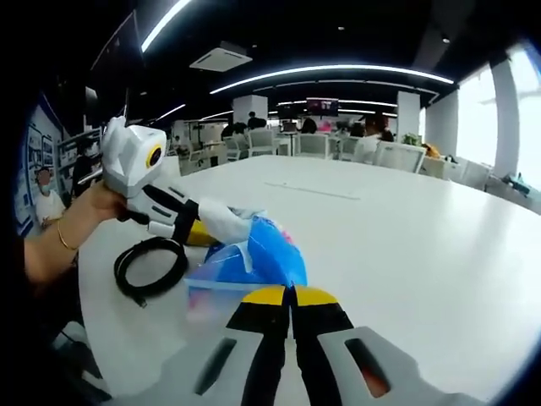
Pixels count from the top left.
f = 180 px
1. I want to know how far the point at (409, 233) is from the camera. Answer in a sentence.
The point at (409, 233) sits 27.9 centimetres from the camera.
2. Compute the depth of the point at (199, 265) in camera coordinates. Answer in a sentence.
The point at (199, 265) appears at a camera distance of 22.1 centimetres.
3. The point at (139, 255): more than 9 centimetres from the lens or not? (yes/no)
yes
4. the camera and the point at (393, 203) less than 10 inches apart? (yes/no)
no
